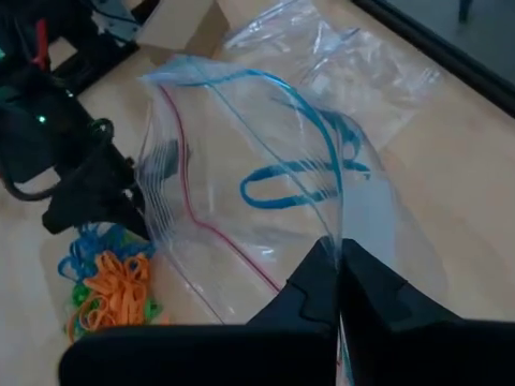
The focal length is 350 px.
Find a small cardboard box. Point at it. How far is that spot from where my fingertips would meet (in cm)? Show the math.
Where the fingertips would meet: at (334, 254), depth ≈ 10.9 cm
Small cardboard box: at (186, 25), depth ≈ 52.6 cm
Ahead = object depth - fingertip depth = 52.6 - 10.9 = 41.7 cm
Right of the fingertips ≈ -18.4 cm
Down from the fingertips ≈ -27.5 cm
Straight-line distance = √(ahead² + right² + down²) = √(41.7² + (-18.4)² + (-27.5)²) = 53.2 cm
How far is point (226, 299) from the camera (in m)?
0.397
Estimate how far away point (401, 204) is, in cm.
39.1
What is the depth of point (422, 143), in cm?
41.0
